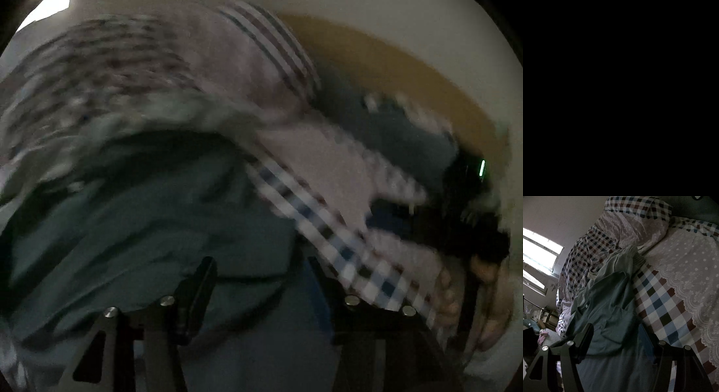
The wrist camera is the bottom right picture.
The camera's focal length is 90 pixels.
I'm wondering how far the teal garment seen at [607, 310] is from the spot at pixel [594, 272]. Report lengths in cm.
31.0 centimetres

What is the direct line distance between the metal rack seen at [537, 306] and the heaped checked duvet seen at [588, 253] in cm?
137.0 centimetres

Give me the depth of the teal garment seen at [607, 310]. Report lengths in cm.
34.1 centimetres

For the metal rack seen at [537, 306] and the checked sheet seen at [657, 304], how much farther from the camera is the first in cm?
87.7 centimetres

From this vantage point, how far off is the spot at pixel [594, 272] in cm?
55.0 centimetres

